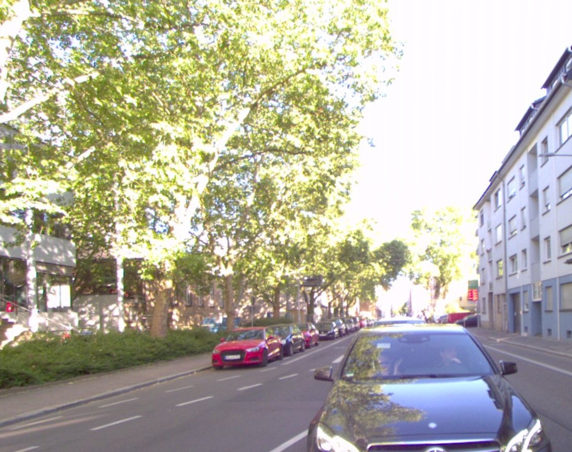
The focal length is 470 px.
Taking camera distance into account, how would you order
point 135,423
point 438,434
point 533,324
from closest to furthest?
point 438,434 < point 135,423 < point 533,324

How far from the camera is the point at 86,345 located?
661 inches

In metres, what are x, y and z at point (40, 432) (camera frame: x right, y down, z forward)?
(-4.04, 3.54, 8.55)

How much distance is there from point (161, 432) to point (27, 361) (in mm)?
7743

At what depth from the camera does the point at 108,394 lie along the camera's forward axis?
12.1 meters

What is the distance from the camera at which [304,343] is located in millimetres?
23331

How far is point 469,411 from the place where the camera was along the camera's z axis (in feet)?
10.4

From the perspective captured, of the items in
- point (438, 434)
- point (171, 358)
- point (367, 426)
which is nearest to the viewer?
point (438, 434)

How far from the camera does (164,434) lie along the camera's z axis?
293 inches

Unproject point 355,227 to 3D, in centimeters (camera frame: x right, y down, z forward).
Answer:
(574, 13, 3726)

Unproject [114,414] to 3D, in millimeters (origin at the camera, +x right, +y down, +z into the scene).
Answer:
(-3259, 3730, 9652)

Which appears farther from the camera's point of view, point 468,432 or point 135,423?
point 135,423

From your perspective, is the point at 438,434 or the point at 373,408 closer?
the point at 438,434

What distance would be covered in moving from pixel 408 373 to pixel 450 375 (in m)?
1.67

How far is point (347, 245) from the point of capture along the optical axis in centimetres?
3749

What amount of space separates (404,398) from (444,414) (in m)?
0.53

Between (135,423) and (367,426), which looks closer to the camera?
(367,426)

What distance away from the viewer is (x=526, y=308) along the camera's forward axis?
2865 cm

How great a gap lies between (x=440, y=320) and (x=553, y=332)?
167 ft

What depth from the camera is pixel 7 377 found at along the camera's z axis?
1178 cm

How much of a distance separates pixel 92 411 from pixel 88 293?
42326 mm

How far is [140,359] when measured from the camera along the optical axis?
55.9ft

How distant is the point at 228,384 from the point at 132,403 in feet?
8.59
